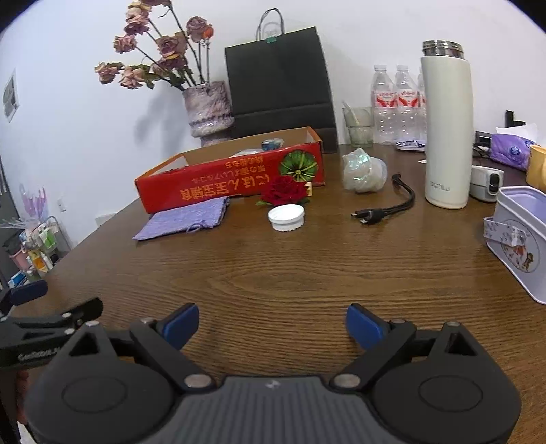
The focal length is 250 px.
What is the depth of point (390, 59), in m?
0.494
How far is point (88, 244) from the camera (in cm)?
39.6
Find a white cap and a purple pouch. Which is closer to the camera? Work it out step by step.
White cap: pixel (285, 217), depth ≈ 28.3 cm
Purple pouch: pixel (184, 218), depth ≈ 36.6 cm
Depths: 28.3 < 36.6
Closer to the camera: white cap
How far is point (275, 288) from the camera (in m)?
0.212
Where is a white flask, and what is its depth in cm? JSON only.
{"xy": [445, 126], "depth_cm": 21.8}
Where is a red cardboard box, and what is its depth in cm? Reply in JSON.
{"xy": [222, 188], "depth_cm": 40.1}
